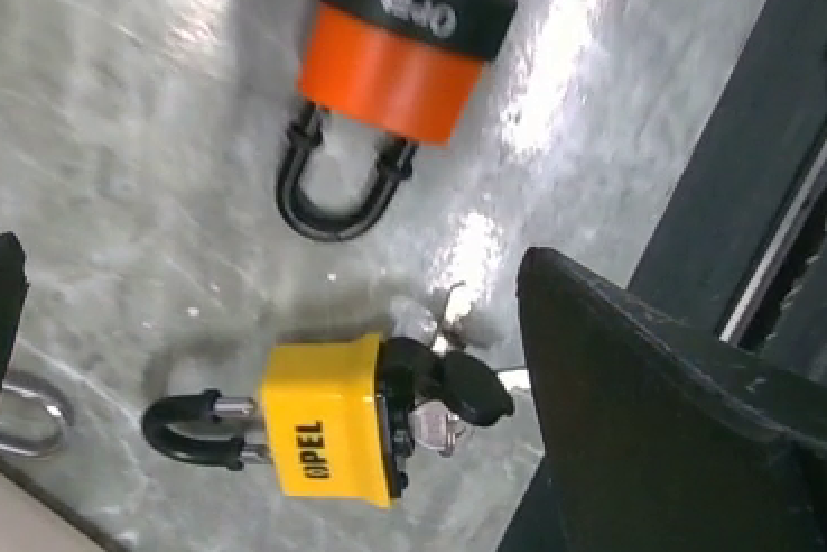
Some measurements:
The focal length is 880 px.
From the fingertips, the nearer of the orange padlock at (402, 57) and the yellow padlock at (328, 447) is the orange padlock.
